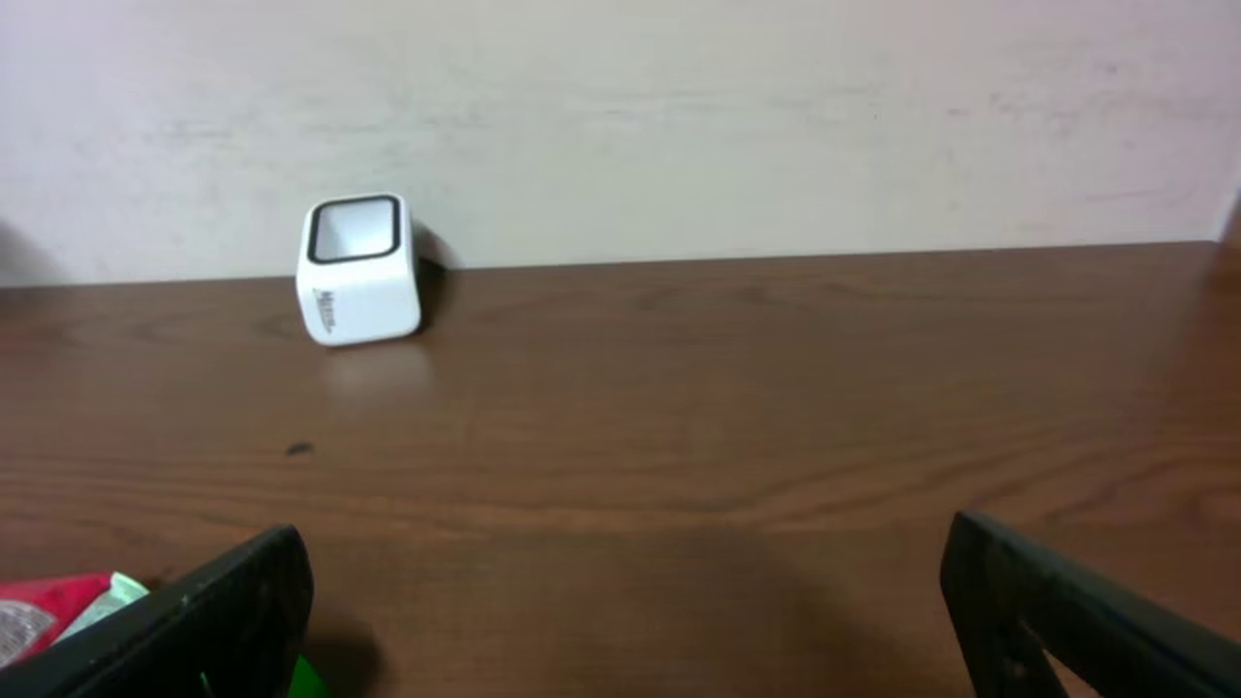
width of the small white box in scene: 87 mm
distance camera to the small white box: 473 mm
